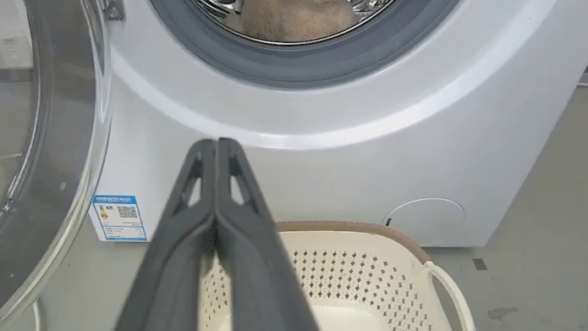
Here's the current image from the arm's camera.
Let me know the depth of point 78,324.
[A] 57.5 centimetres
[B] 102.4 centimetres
[A] 57.5 centimetres

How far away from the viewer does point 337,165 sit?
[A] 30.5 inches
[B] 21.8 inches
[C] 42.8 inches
[B] 21.8 inches

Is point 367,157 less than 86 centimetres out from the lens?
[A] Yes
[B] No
[A] Yes

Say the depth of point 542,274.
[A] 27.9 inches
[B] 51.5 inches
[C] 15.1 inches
[A] 27.9 inches

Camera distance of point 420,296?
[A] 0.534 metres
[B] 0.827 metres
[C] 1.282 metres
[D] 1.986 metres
[A] 0.534 metres

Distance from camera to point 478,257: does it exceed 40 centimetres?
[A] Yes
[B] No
[A] Yes

